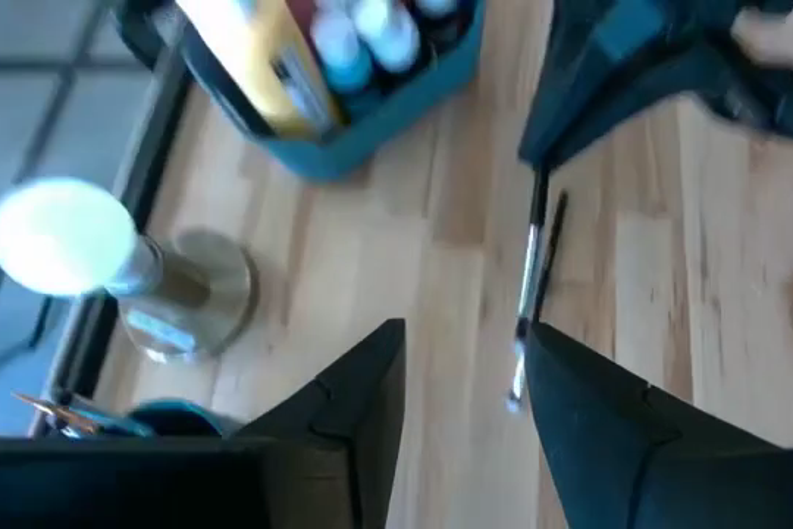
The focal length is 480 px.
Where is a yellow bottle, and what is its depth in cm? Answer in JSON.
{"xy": [247, 28], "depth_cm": 24.8}
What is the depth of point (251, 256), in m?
0.362
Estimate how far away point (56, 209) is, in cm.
22.0
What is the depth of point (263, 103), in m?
0.292
